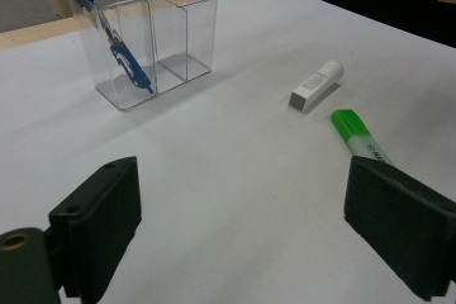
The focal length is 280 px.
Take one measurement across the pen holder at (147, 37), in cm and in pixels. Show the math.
True size ~ 13.2 cm
Edges: (86, 55), (212, 55)
Apparent size = 212 - 86 = 126 px
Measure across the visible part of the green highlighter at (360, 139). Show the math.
True size ~ 2.5 cm
Edges: (349, 148), (369, 133)
Apparent size = sqrt((369 - 349)**2 + (148 - 133)**2) = 25 px
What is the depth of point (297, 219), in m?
0.210
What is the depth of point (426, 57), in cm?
42.2
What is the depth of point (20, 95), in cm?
28.0
